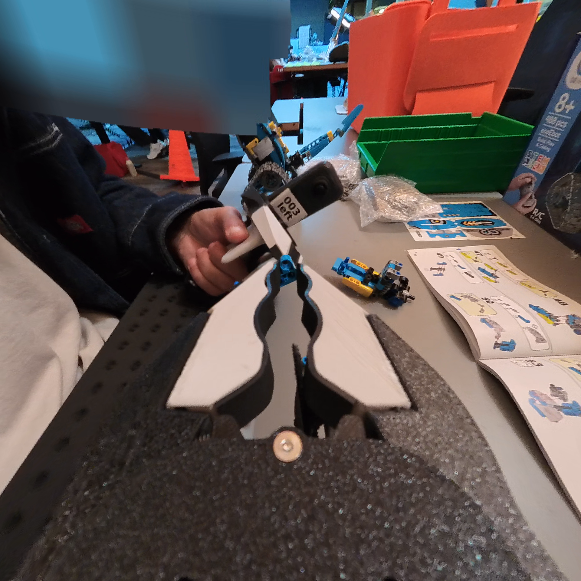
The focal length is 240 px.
The photo places pixel x=30, y=163 at a depth of 23.2cm.
In the real scene, pixel x=427, y=384 and pixel x=30, y=163 are separated by 36.1cm, point to point.
Relative to the camera, pixel x=237, y=279 sits at a depth of 25.3cm.
Relative to the camera, pixel x=476, y=375 sits at a depth of 22.8cm.
